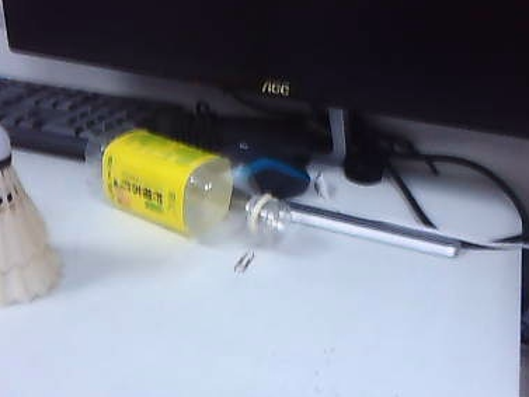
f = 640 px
the bottle range from camera:
47.6 centimeters
width of the bottle in scene:
6.4 centimeters
real distance the dark keyboard seen at <48, 118> to the bottle seen at <155, 177>:
20.8 centimeters
